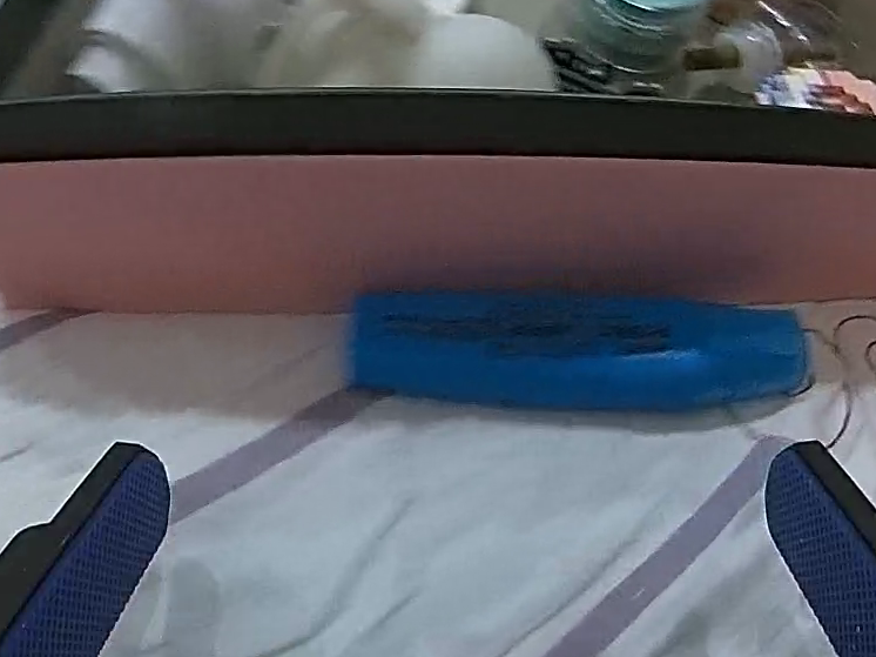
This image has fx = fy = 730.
how wide would u say the blue case at (573, 350) is
(Unit: millimeters) Answer in JSON. -> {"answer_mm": 26}
Could you estimate how far the blue case at (573, 350) is from the camera in millimeters? Answer in JSON. -> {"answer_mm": 148}
distance the blue case at (573, 350) and the pink box at (479, 230)
(Unit: millimeters) Answer in JSON. -> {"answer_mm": 32}
